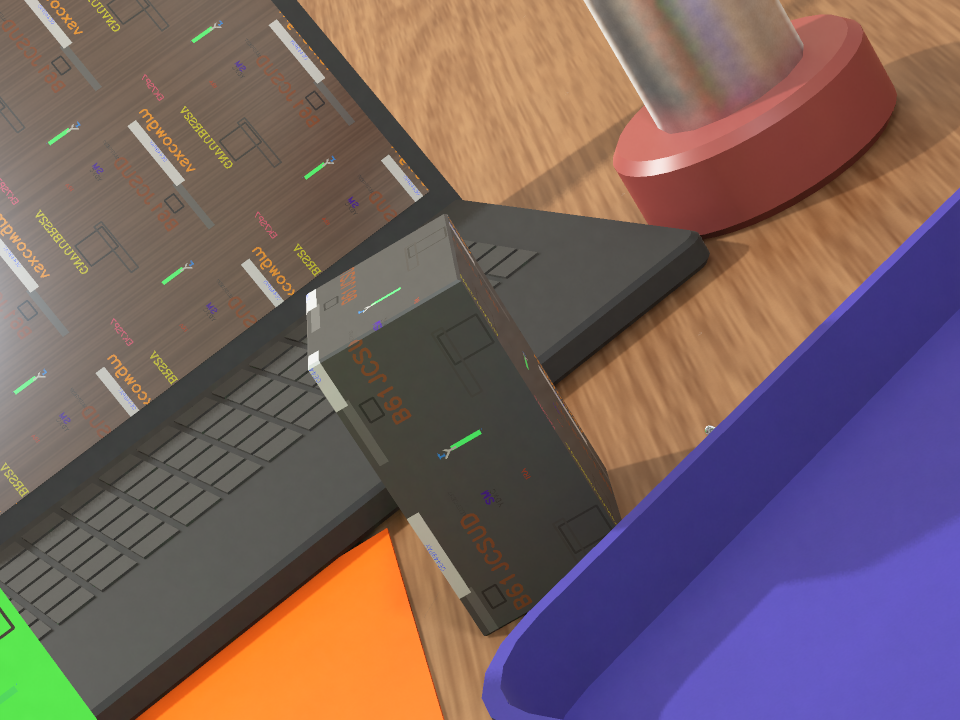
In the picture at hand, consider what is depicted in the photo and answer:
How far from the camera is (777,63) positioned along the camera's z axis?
92.7 cm

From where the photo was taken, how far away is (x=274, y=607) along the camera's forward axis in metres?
0.859

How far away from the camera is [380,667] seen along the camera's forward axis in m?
0.778

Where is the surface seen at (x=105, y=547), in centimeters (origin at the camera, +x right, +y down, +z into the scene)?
(-13.8, 6.9, 96.2)

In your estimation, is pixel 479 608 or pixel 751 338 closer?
pixel 479 608

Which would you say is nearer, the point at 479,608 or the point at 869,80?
the point at 479,608

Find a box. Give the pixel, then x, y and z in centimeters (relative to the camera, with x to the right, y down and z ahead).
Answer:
[459, 421], at (-0.6, 1.7, 73.6)

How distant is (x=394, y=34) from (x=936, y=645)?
913 mm

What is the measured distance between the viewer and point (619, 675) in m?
0.690

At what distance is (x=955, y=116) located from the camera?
0.910m

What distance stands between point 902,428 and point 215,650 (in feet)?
0.826

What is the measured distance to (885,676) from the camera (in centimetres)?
61.9

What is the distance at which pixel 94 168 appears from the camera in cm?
107.5

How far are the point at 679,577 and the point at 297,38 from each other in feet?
1.502

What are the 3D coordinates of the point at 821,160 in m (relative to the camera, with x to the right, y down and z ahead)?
(0.120, -0.070, 0.914)

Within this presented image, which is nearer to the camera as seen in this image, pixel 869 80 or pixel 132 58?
pixel 869 80

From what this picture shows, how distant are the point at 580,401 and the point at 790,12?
12.12 inches

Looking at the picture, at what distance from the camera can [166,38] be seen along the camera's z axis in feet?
3.590
